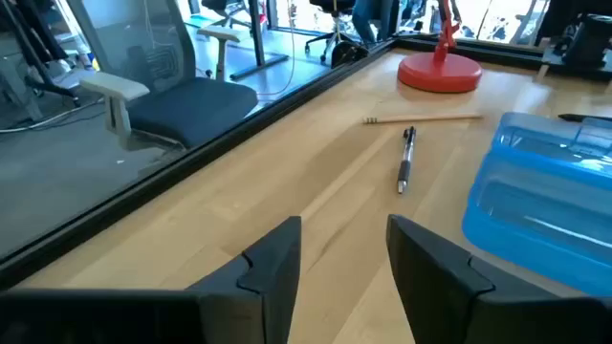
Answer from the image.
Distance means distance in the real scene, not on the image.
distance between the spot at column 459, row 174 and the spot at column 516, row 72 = 400 millimetres
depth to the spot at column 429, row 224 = 298 millimetres
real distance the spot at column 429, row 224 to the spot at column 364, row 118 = 217 millimetres
